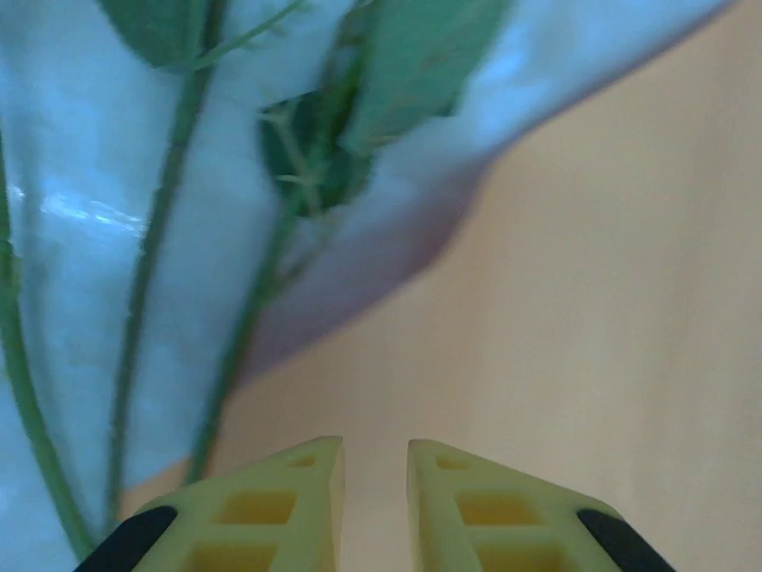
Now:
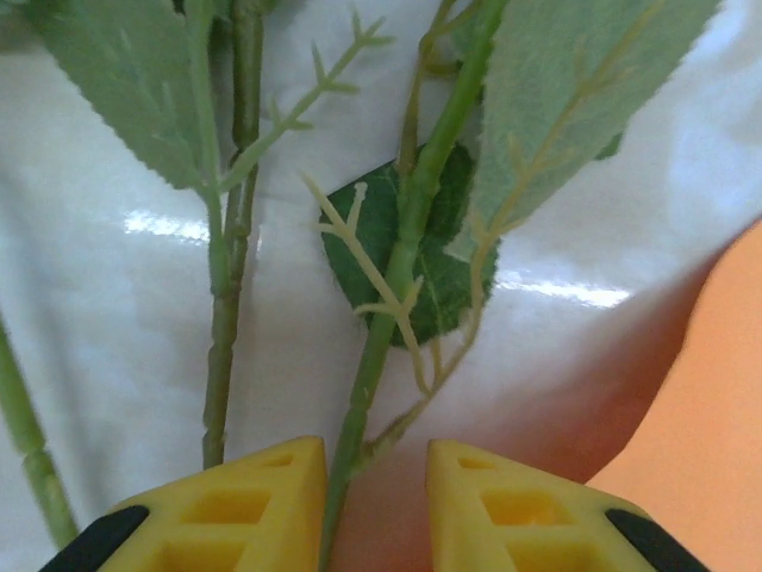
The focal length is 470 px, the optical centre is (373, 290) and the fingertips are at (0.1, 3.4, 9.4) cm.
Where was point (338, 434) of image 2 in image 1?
[256, 271]
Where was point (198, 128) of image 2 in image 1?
[187, 21]
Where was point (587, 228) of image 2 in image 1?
[426, 163]
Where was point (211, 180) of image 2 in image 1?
[187, 59]
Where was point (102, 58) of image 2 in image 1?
out of view
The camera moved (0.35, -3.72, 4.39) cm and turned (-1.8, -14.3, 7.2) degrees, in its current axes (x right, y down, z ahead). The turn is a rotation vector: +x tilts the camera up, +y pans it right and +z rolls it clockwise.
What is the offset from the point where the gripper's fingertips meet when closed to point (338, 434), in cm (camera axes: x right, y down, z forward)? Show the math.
In image 1: (256, 271)
Lens distortion: small
Without the rotation = (256, 271) rotated by (1.8, 14.3, -7.2) degrees = (373, 264)
Disparity in y = 264 - 434 = -170 px
Pixels from centre = 264 - 290 = -26 px
Depth = (focal length * move down - pixels from centre * move ahead) / disparity = (470 * (-3.72) - (-26) * 4.39) / (-170) = (-1748.4 - (-114.14)) / (-170) = -1634.26 / (-170) = 9.6 cm
Right of the camera = (x - centre x) * depth / focal length = (338 - 373) * 9.6 / 470 = -0.7 cm
Down from the camera = (y - centre y) * depth / focal length = (434 - 290) * 9.6 / 470 = 2.9 cm
Offset = (right, down, depth) - fingertips = (-0.7, 2.9, 9.6) - (0.1, 3.4, 9.4) = (-0.8, -0.5, 0.2) cm
Between the fingers? yes
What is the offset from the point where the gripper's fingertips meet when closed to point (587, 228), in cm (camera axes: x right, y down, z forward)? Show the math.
In image 1: (426, 163)
Lens distortion: small
Without the rotation = (426, 163) rotated by (1.8, 14.3, -7.2) degrees = (533, 125)
Disparity in y = 125 - 228 = -103 px
Pixels from centre = 125 - 290 = -165 px
Depth = (focal length * move down - pixels from centre * move ahead) / disparity = (470 * (-3.72) - (-165) * 4.39) / (-103) = (-1748.4 - (-724.35)) / (-103) = -1024.05 / (-103) = 9.9 cm
Right of the camera = (x - centre x) * depth / focal length = (587 - 373) * 9.9 / 470 = 4.5 cm
Down from the camera = (y - centre y) * depth / focal length = (228 - 290) * 9.9 / 470 = -1.3 cm
Offset = (right, down, depth) - fingertips = (4.5, -1.3, 9.9) - (0.1, 3.4, 9.4) = (4.4, -4.7, 0.5) cm
Between the fingers? no
